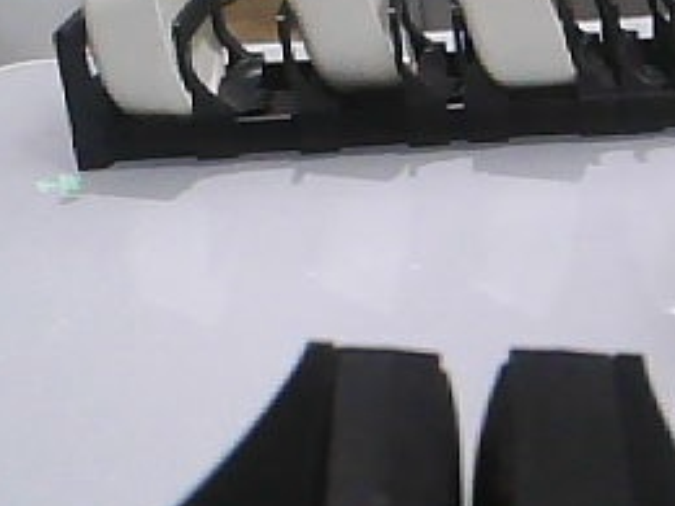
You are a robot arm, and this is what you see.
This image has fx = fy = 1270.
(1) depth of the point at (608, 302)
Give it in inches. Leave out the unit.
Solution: 20.8
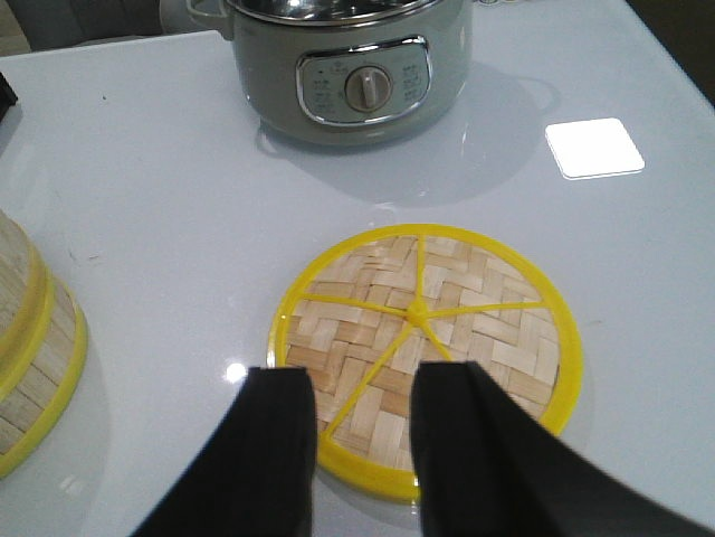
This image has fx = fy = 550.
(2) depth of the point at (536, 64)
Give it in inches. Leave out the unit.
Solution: 24.9
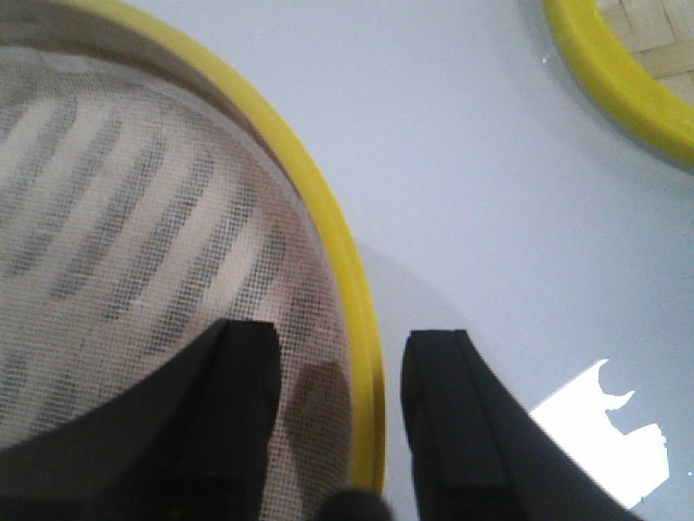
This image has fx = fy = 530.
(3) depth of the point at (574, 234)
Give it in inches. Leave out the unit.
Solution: 9.8
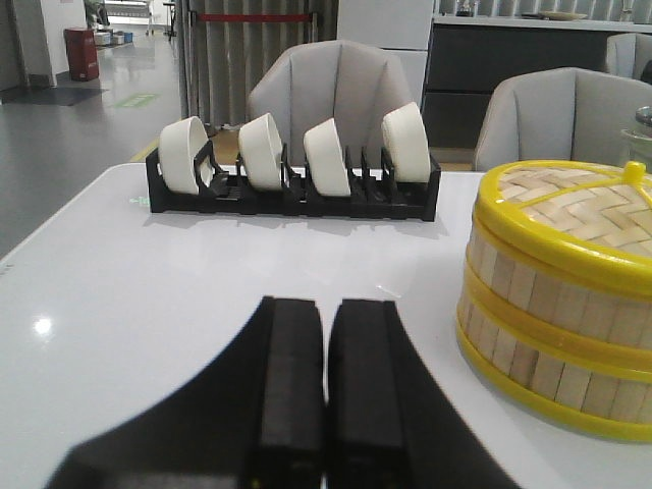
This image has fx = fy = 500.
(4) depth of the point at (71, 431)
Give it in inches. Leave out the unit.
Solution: 13.9
